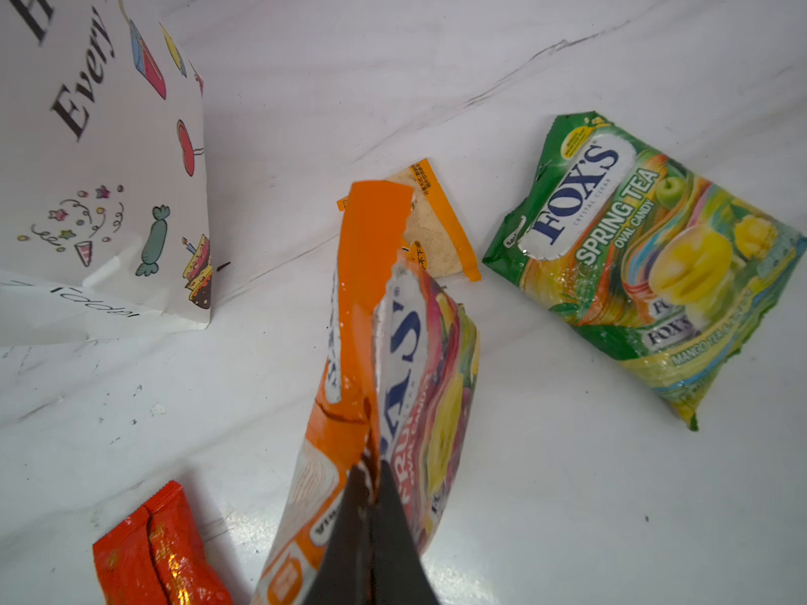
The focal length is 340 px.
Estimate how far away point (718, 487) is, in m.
0.197
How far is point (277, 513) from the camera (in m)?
0.233
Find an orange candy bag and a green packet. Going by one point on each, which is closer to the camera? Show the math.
Orange candy bag: at (391, 408), depth ~ 9.1 cm
Green packet: at (630, 244), depth ~ 20.4 cm
Comparison: 9.1 < 20.4
Closer: orange candy bag
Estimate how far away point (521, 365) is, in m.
0.229
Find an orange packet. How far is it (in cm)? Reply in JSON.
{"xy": [435, 242], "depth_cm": 24.4}
